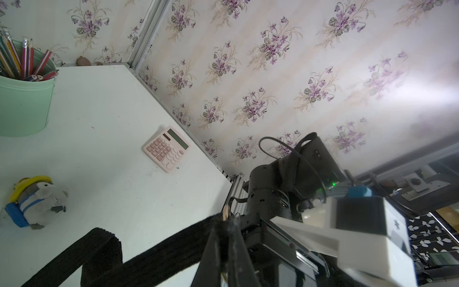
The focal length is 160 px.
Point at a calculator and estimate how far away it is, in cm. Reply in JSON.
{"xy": [166, 148], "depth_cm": 58.9}
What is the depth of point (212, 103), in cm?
75.4
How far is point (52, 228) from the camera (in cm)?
31.5
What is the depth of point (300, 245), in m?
0.158
